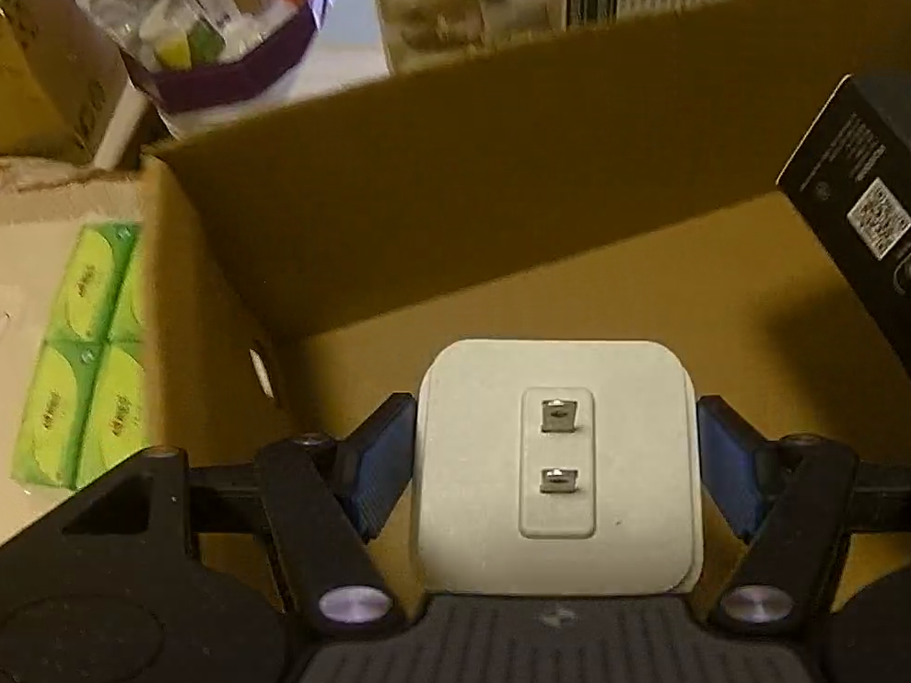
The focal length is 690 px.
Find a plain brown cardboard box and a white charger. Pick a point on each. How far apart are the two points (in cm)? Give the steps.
Plain brown cardboard box: at (578, 182), depth ≈ 26.5 cm
White charger: at (554, 456), depth ≈ 12.4 cm
Offset across the image ≈ 6.3 cm
Depth offset = 26.5 - 12.4 = 14.1 cm
Total distance = √(offset across the image² + depth offset²) = √(6.3² + 14.1²) = 15.4 cm
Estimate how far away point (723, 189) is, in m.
0.31
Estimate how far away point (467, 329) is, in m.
0.28
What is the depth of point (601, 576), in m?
0.11
